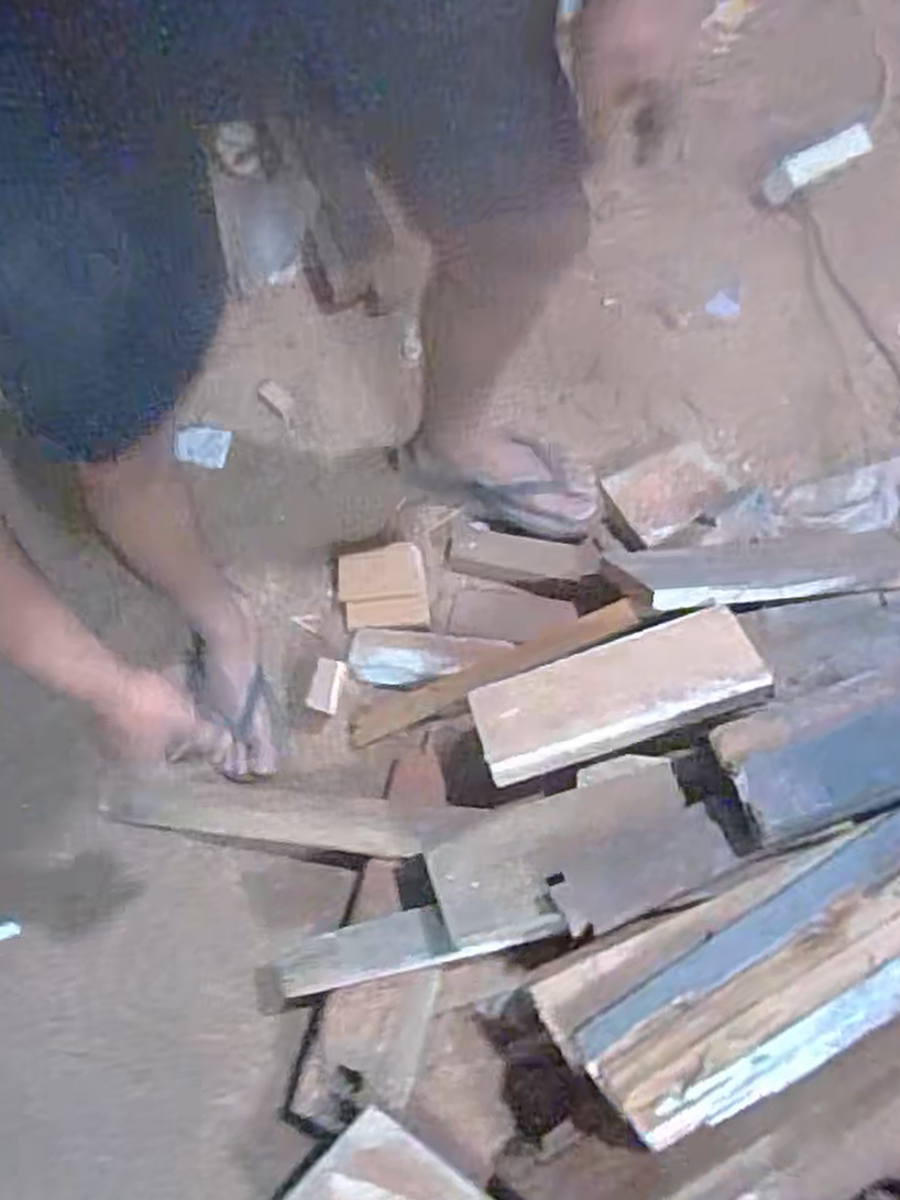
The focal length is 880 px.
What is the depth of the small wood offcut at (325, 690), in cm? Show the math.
Edge pixels: (334, 659), (317, 713)
Real size ≈ 6.9 cm
Apparent size = √((334 - 317)² + (713 - 659)²) = 57 px
Distance = focal length · real size / apparent size = 880 · 6.9 / 57 = 106.5 cm
